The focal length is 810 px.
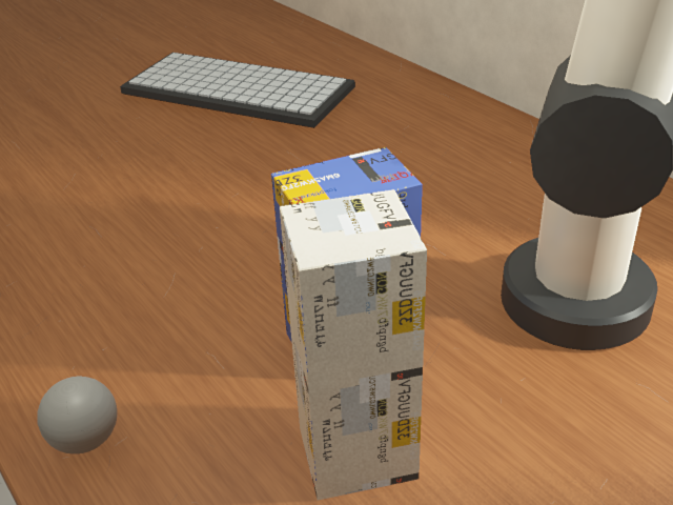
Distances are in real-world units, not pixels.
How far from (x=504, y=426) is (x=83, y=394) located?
31.4 cm

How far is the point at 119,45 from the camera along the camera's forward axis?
4.219 ft

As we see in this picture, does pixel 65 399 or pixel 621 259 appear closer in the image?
pixel 65 399

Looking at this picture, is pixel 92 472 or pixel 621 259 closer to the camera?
pixel 92 472

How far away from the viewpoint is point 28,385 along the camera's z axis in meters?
0.670

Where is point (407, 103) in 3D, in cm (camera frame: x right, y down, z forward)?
(9.5, -19.9, 107.8)

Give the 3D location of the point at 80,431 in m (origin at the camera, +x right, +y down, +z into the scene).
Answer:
(-0.183, 0.128, 0.577)

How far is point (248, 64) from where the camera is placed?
1.161 meters

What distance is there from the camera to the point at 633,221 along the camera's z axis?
0.644 metres

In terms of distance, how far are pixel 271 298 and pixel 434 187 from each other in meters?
0.254

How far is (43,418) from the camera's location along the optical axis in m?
0.580

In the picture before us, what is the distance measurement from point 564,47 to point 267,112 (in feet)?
1.230

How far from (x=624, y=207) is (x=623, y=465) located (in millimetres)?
188

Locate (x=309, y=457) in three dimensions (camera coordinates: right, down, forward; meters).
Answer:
(-0.019, 0.145, 0.572)

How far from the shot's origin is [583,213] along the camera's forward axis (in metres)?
0.613

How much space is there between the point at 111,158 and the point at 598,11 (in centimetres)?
62.7

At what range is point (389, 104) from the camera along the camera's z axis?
3.534 ft

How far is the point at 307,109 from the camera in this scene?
3.394 feet

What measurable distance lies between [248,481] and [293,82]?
0.657 meters

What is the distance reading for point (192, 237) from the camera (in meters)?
0.839
